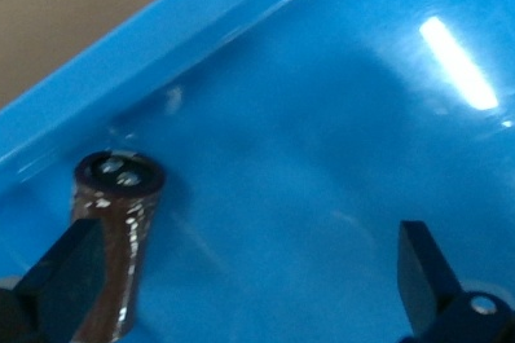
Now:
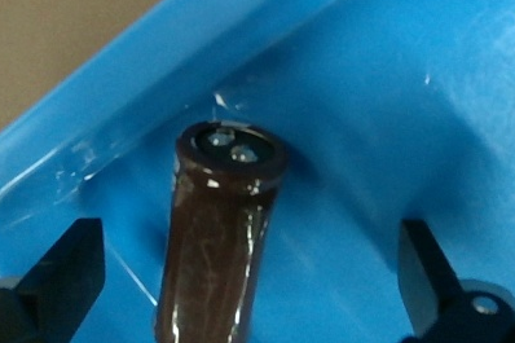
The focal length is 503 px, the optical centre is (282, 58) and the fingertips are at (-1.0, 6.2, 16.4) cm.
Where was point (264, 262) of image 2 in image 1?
[149, 262]
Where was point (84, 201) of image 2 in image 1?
out of view
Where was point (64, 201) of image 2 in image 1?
out of view
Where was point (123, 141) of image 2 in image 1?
[29, 168]
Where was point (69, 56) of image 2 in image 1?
out of view
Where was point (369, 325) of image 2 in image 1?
[243, 308]
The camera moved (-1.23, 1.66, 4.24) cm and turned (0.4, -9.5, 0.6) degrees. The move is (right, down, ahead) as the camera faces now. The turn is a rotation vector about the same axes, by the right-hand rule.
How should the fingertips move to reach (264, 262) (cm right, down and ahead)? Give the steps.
Same point in image 1: (149, 262)
Lens distortion: small
Without the rotation = (149, 262) rotated by (-0.4, 9.5, -0.6) degrees = (237, 261)
Disparity in x = 237 − 264 = -27 px
Pixels from centre = 237 − 282 = -45 px
Depth = (focal length × move right − pixels from centre × move ahead) ÷ disparity = (503 × (-1.23) − (-45) × 4.24) ÷ (-27) = (-618.69 − (-190.8)) ÷ (-27) = -427.89 ÷ (-27) = 15.8 cm
Right of the camera = (x − centre x) × depth ÷ focal length = (264 − 282) × 15.8 ÷ 503 = -0.6 cm
Down from the camera = (y − centre y) × depth ÷ focal length = (262 − 58) × 15.8 ÷ 503 = 6.4 cm
Offset = (right, down, depth) − fingertips = (-0.6, 6.4, 15.8) − (-1.0, 6.2, 16.4) = (0.4, 0.2, -0.6) cm
Is that point where the fingertips would close? yes
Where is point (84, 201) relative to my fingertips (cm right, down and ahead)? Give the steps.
Same point in image 1: out of view, so can't triangulate
Depth ≈ 15.7 cm
Right of the camera = (x − centre x) × depth ÷ focal length = (84 − 282) × 15.7 ÷ 503 = -6.2 cm
Down from the camera = (y − centre y) × depth ÷ focal length = (201 − 58) × 15.7 ÷ 503 = 4.5 cm
Offset = (right, down, depth) − fingertips = (-6.2, 4.5, 15.7) − (-1.0, 6.2, 16.4) = (-5.2, -1.7, -0.7) cm
Is that point where the fingertips would close? no
